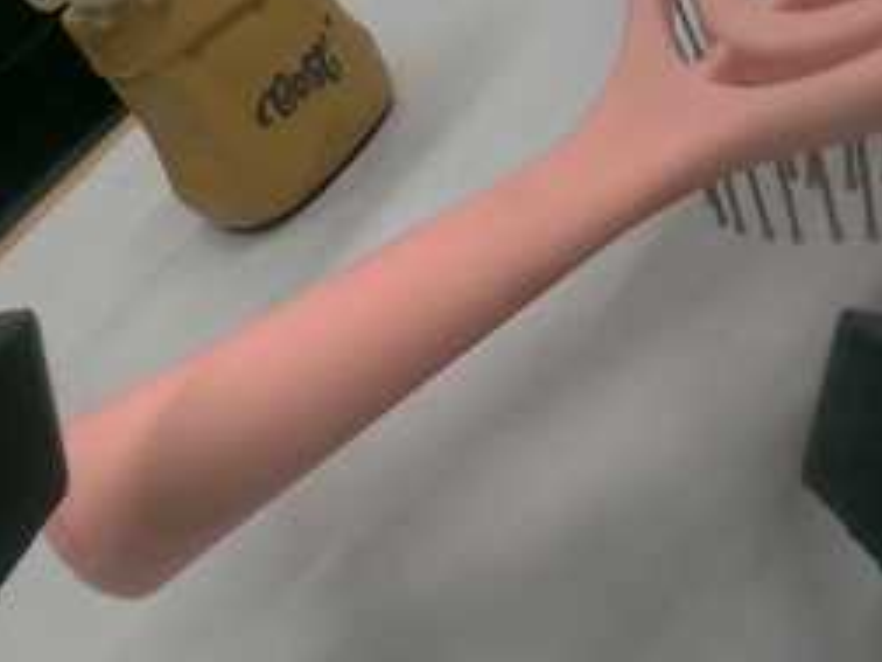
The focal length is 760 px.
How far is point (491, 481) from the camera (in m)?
0.145
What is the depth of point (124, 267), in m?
0.293
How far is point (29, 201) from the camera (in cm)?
158.2
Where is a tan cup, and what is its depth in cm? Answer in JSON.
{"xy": [243, 64], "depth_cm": 21.8}
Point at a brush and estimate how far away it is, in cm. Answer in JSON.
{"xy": [834, 50], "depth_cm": 8.3}
